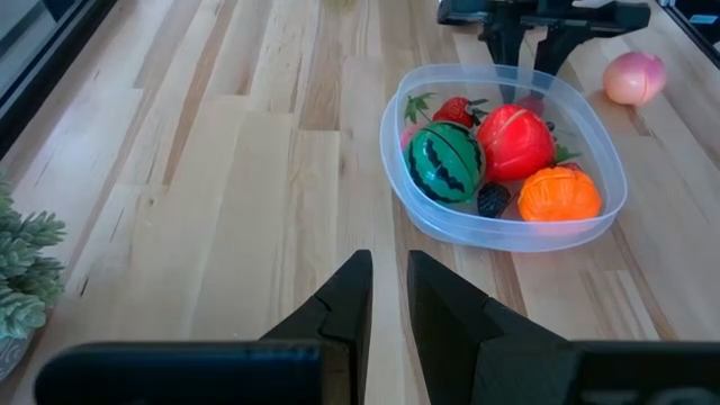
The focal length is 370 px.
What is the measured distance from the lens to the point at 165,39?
39.9 centimetres

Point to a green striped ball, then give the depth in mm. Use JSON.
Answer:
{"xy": [443, 161], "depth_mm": 237}

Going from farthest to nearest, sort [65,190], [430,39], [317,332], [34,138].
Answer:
[430,39]
[34,138]
[65,190]
[317,332]

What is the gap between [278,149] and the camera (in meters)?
0.318

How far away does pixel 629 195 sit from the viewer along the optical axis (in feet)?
1.019

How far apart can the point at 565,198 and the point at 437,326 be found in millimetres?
202

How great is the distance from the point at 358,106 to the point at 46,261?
26.4 centimetres

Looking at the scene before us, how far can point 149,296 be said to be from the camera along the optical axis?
0.786 feet

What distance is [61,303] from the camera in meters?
0.233

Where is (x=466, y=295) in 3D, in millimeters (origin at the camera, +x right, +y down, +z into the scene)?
(22, 19, 76)

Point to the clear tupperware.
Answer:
(419,212)

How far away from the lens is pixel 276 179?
29.9 cm

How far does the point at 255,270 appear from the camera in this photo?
0.254 metres

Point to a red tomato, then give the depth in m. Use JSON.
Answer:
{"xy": [516, 142], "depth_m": 0.253}

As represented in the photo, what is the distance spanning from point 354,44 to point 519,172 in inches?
9.98

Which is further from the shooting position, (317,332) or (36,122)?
(36,122)

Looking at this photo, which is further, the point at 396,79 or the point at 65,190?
the point at 396,79

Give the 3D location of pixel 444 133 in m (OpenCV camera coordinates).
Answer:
(0.055, -0.048, 0.243)

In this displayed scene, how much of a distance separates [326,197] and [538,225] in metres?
0.155

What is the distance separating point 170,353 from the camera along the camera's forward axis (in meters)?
0.035
